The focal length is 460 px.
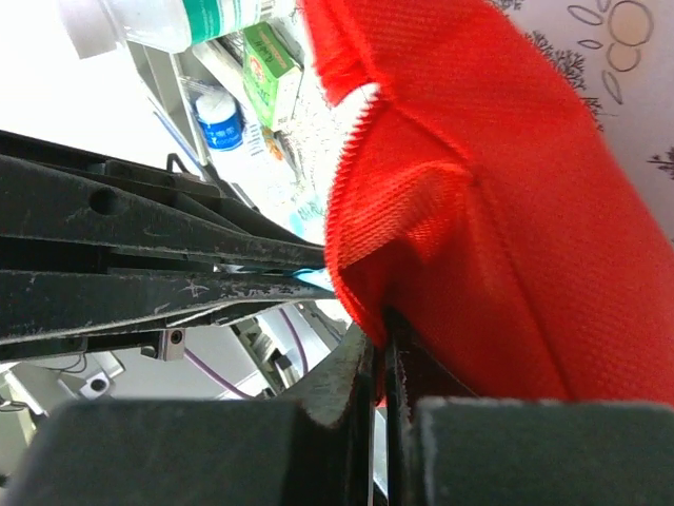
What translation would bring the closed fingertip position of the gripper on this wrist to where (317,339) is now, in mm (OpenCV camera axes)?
(-38, 92, 441)

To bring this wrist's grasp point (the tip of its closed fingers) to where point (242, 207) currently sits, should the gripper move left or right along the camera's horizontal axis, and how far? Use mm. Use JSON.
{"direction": "left", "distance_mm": 54}

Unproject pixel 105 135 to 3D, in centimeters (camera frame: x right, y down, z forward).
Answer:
(-35.4, -18.1, 74.1)

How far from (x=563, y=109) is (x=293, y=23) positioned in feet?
0.58

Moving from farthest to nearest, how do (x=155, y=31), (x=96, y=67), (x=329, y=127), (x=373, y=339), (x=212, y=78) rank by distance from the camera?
1. (x=96, y=67)
2. (x=212, y=78)
3. (x=329, y=127)
4. (x=155, y=31)
5. (x=373, y=339)

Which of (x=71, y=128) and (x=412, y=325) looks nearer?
(x=412, y=325)

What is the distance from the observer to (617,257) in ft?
0.30

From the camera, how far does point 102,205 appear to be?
143mm

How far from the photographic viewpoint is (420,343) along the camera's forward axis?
0.10m

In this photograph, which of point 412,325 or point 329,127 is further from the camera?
point 329,127

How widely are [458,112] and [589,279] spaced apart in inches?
1.77

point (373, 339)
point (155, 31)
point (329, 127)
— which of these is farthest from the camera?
point (329, 127)

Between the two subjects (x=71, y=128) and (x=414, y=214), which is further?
(x=71, y=128)

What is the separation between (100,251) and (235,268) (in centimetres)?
4.0

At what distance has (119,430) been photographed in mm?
34

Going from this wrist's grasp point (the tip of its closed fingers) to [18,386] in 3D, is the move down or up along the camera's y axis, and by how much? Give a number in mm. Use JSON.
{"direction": "down", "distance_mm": 187}

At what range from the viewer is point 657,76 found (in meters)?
0.10

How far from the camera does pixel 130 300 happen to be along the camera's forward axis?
0.473 ft

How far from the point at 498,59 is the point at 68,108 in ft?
2.40

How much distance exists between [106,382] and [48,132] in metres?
0.45

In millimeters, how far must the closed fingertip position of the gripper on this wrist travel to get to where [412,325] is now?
34

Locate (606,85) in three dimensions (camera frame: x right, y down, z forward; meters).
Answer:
(0.071, -0.044, 0.114)

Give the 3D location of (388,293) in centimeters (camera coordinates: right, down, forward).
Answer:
(1.3, 1.0, 11.3)

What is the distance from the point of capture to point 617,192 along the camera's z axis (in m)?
0.10

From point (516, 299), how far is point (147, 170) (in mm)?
145

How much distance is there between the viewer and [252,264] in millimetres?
149

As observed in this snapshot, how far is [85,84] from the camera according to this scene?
676mm
